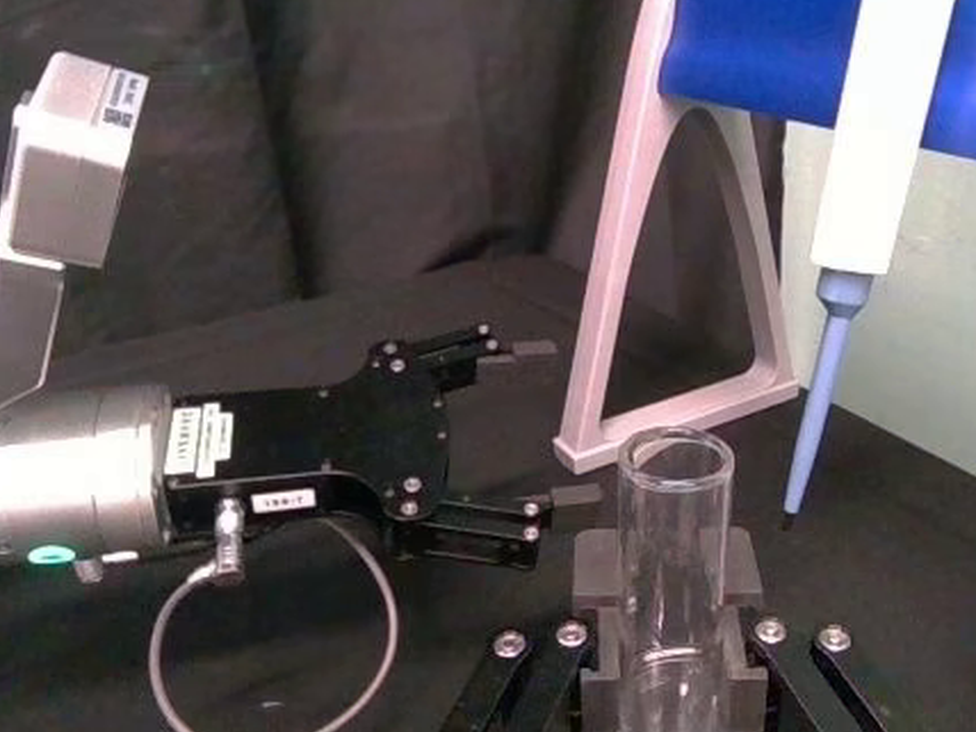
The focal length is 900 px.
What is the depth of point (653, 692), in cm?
14.3
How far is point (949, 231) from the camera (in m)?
0.80
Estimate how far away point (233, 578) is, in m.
0.29
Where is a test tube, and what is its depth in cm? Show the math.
Pixel: (657, 543)
Endpoints: (623, 584), (721, 584)
Apparent span = 721 − 623 = 98 px
Actual span ≈ 1.6 cm
Depth = focal length × actual span ÷ apparent span = 900 × 1.6 ÷ 98 = 14.7 cm
